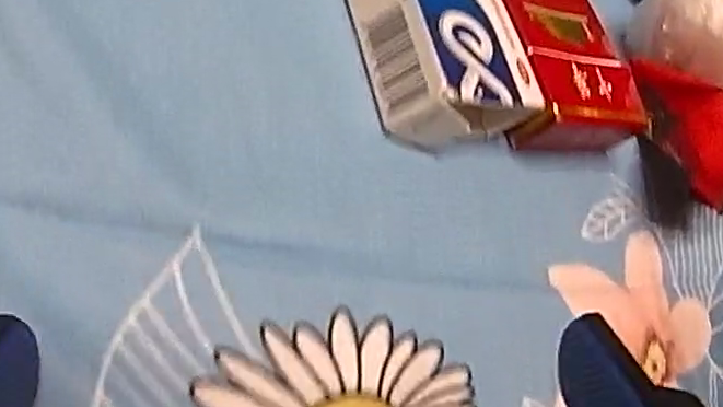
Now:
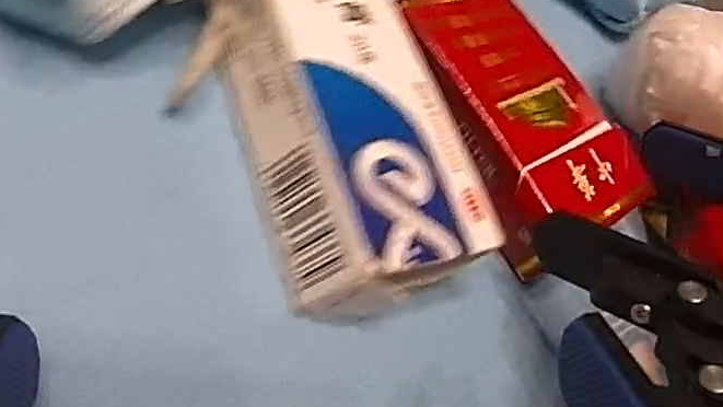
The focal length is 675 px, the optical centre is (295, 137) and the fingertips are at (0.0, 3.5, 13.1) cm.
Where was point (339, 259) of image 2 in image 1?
[423, 88]
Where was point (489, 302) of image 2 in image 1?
[531, 161]
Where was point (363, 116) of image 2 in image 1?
out of view
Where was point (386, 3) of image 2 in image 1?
out of view
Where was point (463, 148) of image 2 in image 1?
[515, 33]
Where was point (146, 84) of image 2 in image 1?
out of view
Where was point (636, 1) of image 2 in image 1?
out of view
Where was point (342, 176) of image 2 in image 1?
[428, 30]
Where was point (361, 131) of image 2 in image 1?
[442, 2]
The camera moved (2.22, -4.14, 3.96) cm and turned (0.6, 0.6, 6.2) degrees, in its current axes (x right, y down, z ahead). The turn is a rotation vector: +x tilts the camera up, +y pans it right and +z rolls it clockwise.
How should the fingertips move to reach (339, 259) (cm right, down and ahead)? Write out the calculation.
Same point in image 1: (423, 88)
Lens distortion: small
Without the rotation = (423, 88) rotated by (-0.6, -0.6, -6.2) degrees = (410, 82)
Shift in y = 82 − 259 = -177 px
Pixels from centre = 82 − 137 = -55 px
Depth = (focal length × move down − pixels from centre × move ahead) / shift = (675 × (-4.14) − (-55) × 3.96) / (-177) = (-2794.5 − (-217.8)) / (-177) = -2576.7 / (-177) = 14.6 cm
Right of the camera = (x − centre x) × depth / focal length = (339 − 295) × 14.6 / 675 = 1.0 cm
Down from the camera = (y − centre y) × depth / focal length = (259 − 137) × 14.6 / 675 = 2.6 cm
Offset = (right, down, depth) − fingertips = (1.0, 2.6, 14.6) − (0.0, 3.5, 13.1) = (1.0, -0.9, 1.5) cm
Between the fingers? no
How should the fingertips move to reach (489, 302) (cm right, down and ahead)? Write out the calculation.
Same point in image 1: (531, 161)
Lens distortion: small
Without the rotation = (531, 161) rotated by (-0.6, -0.6, -6.2) degrees = (525, 143)
Shift in y = 143 − 302 = -159 px
Pixels from centre = 143 − 137 = 6 px
Depth = (focal length × move down − pixels from centre × move ahead) / shift = (675 × (-4.14) − 6 × 3.96) / (-159) = (-2794.5 − 23.76) / (-159) = -2818.26 / (-159) = 17.7 cm
Right of the camera ≈ 5.4 cm
Down from the camera ≈ 4.5 cm
Offset = (right, down, depth) − fingertips = (5.4, 4.5, 17.7) − (0.0, 3.5, 13.1) = (5.4, 1.0, 4.6) cm
Between the fingers? no
